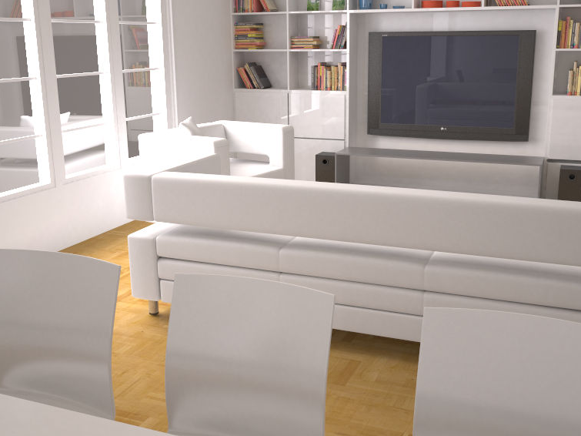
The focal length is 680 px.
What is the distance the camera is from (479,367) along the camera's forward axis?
1613 millimetres

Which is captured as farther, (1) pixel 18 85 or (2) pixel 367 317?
(1) pixel 18 85

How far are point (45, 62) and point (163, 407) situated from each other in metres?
2.99

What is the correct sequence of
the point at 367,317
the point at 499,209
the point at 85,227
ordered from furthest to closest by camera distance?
1. the point at 85,227
2. the point at 367,317
3. the point at 499,209

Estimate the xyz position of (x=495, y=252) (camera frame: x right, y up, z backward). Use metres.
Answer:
(0.92, -0.15, -3.05)

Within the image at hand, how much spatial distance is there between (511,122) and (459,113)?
52cm

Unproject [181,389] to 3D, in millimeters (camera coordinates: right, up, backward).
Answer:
(-301, -476, -1911)

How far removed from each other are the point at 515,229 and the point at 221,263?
59.9 inches

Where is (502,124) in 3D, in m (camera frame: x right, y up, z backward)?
(2.11, 0.93, -6.77)

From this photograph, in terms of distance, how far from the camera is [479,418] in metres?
1.61

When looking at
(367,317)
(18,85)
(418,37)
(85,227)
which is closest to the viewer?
(367,317)

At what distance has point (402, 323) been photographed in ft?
10.9

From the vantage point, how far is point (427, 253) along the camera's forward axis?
337 centimetres

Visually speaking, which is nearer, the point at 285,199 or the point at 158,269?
the point at 285,199

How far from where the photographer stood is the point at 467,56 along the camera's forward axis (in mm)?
6739

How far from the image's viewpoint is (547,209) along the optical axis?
9.59 ft

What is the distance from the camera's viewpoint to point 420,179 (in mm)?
7313

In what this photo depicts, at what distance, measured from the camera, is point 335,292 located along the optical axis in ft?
11.2

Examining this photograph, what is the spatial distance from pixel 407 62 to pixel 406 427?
16.1 ft

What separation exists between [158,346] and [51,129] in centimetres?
223

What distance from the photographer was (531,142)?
6778mm

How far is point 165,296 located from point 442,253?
156cm
